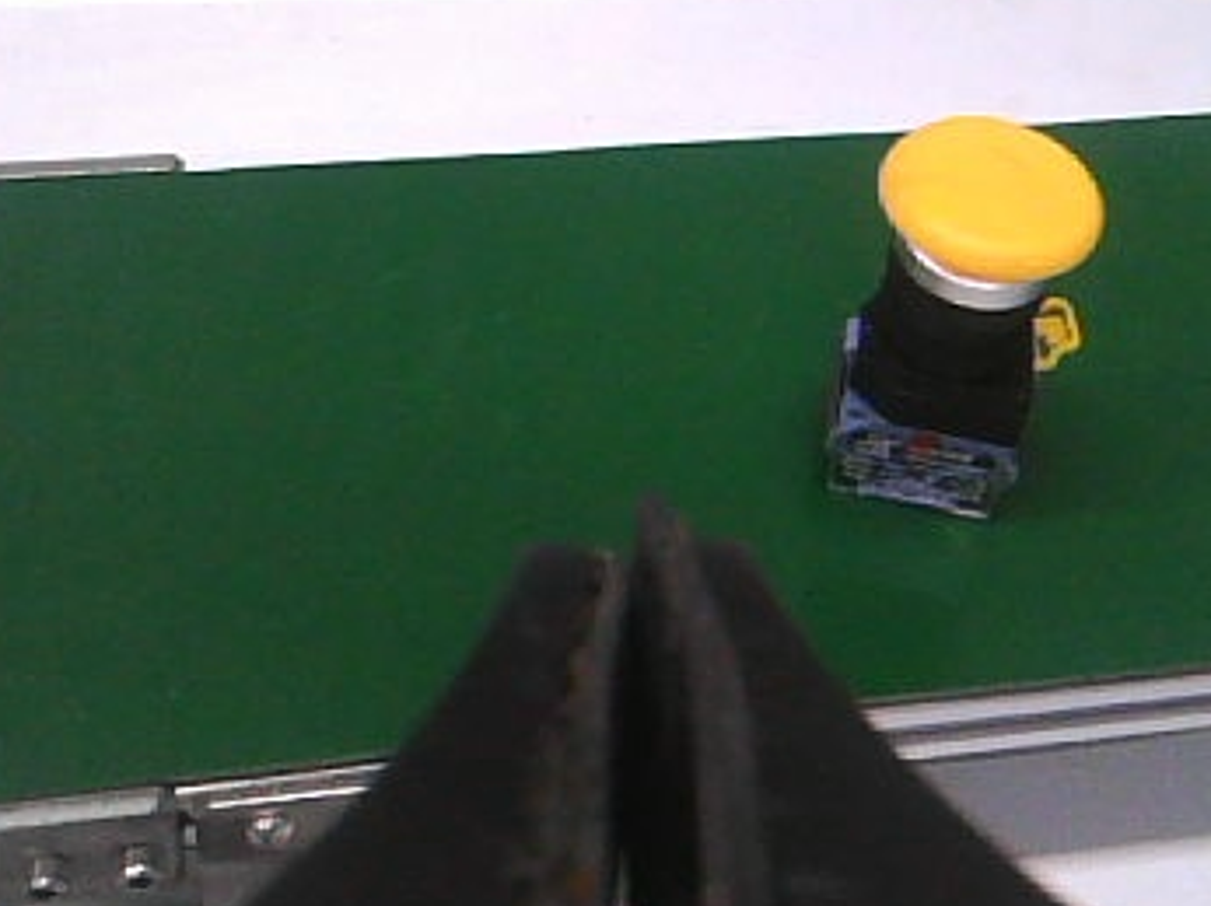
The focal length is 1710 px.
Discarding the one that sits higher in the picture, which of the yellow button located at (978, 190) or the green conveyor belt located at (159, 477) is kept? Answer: The green conveyor belt.
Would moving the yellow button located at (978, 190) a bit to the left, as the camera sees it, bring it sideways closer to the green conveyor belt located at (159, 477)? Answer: Yes.
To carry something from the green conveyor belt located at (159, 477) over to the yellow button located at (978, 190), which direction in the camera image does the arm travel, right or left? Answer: Right.
